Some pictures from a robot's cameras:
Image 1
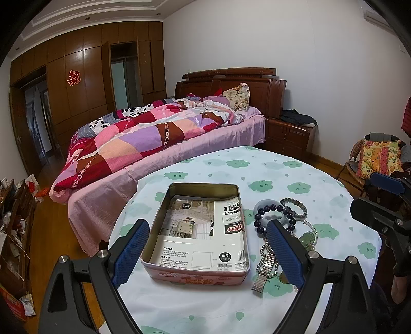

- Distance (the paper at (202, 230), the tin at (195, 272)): 11 centimeters.
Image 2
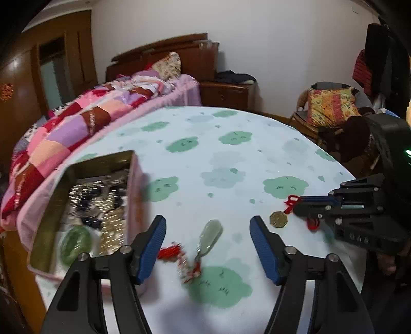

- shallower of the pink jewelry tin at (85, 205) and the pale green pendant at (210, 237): The pale green pendant.
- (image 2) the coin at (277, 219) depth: 17 centimeters.
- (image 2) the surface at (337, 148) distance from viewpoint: 68 centimeters.
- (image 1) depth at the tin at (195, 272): 17 centimeters.
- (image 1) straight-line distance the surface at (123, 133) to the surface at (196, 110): 76 centimeters.
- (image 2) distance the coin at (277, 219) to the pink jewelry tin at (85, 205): 27 centimeters.
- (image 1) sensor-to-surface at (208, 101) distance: 152 centimeters.
